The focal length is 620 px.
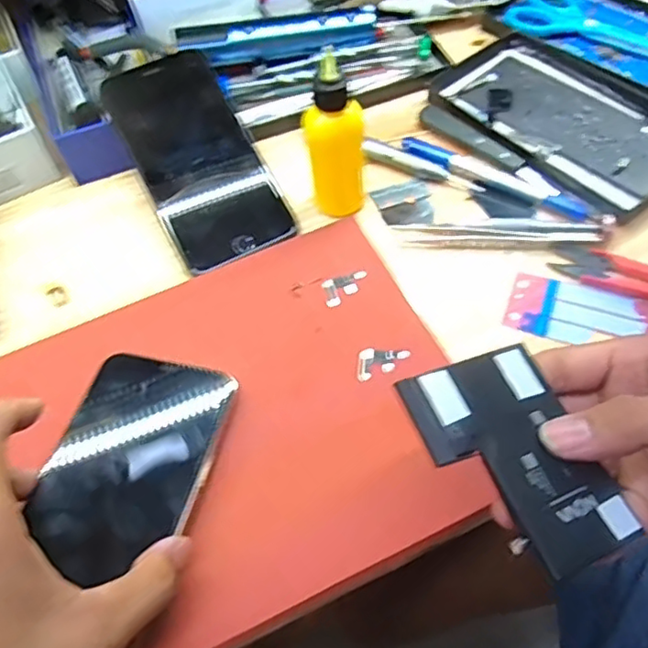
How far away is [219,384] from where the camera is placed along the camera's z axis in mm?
331

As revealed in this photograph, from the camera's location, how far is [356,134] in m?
0.36

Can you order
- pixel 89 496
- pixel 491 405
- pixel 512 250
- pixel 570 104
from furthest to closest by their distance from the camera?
1. pixel 570 104
2. pixel 512 250
3. pixel 89 496
4. pixel 491 405

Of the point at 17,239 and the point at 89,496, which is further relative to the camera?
the point at 17,239

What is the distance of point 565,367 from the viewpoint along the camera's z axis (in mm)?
274

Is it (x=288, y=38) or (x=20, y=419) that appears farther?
(x=288, y=38)

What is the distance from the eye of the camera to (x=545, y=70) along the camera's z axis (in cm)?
46.1

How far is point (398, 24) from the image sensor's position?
0.49m

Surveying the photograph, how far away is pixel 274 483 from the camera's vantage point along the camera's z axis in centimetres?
30.9

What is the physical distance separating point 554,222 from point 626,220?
0.04m

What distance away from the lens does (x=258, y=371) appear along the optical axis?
13.26 inches

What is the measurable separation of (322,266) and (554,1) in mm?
308

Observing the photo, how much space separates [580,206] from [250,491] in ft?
0.86

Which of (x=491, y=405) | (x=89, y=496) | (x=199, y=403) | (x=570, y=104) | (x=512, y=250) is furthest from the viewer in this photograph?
(x=570, y=104)

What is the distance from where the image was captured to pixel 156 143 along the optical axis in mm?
397

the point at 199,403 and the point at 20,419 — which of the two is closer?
the point at 20,419

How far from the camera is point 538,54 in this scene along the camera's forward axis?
0.47 meters

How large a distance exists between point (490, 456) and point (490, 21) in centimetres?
39.4

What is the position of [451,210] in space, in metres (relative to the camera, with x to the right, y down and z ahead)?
(0.082, -0.073, 0.399)

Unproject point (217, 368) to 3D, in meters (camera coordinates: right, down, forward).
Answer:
(-0.058, 0.024, 0.336)

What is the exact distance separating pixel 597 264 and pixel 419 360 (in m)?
0.13

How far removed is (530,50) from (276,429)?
0.35 metres

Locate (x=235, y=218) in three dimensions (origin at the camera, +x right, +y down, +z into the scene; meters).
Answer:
(-0.056, -0.066, 0.390)
